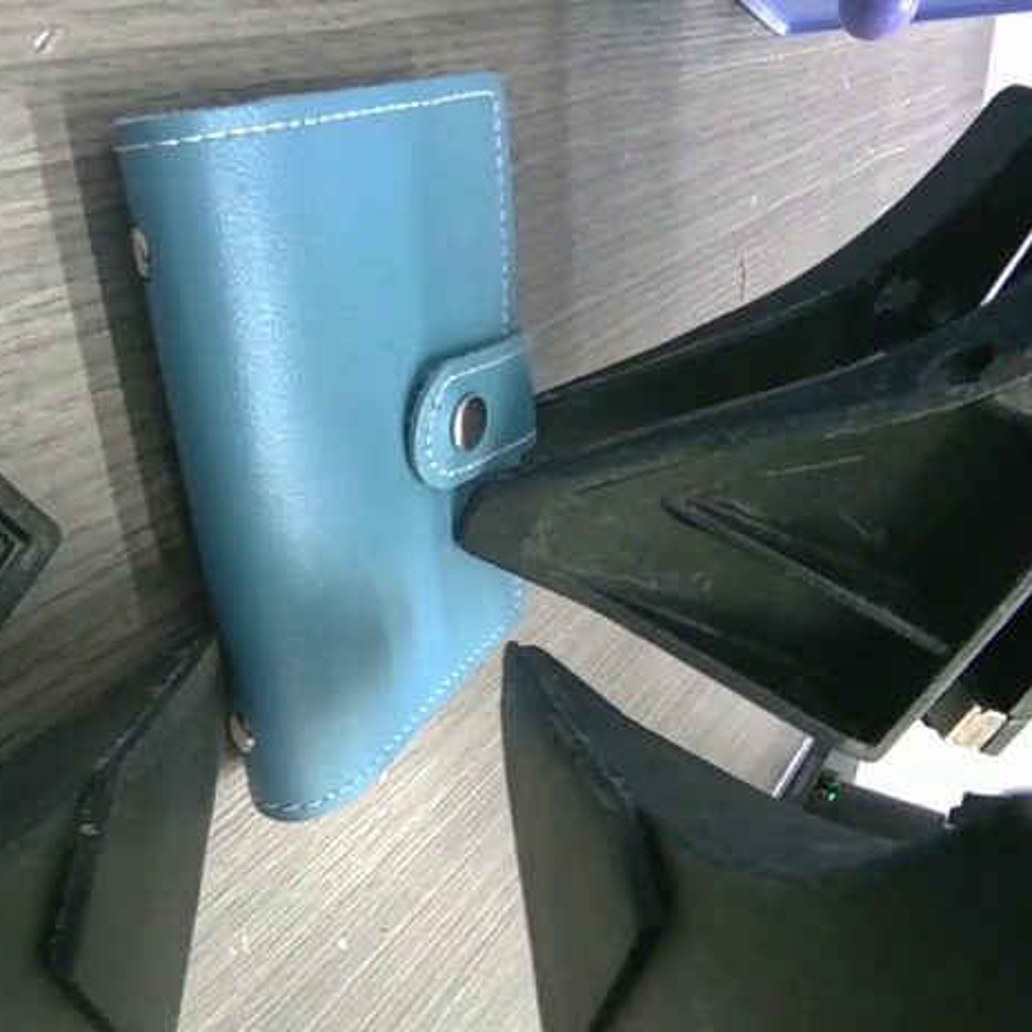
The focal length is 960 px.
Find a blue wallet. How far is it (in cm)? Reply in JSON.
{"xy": [319, 205], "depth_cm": 12.5}
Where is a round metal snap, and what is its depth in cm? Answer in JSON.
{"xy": [470, 410], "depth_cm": 15.9}
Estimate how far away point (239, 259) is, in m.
0.117
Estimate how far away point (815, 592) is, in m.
0.160
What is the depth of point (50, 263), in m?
0.120
